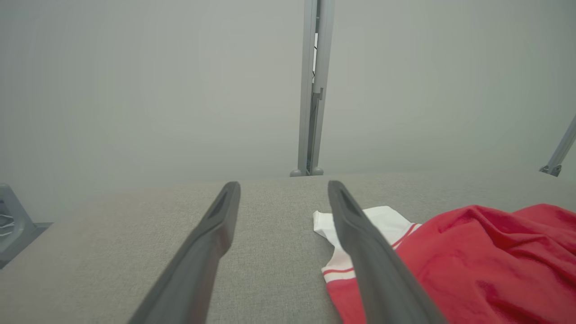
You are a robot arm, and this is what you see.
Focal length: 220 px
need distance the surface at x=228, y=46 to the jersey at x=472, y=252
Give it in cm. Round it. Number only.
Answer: 63
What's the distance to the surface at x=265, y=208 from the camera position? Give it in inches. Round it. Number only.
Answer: 14
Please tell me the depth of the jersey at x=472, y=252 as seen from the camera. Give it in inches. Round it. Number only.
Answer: 8
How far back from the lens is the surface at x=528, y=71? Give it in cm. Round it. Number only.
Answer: 66
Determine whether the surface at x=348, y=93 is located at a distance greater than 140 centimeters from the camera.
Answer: no
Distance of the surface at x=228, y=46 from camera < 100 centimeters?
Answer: yes
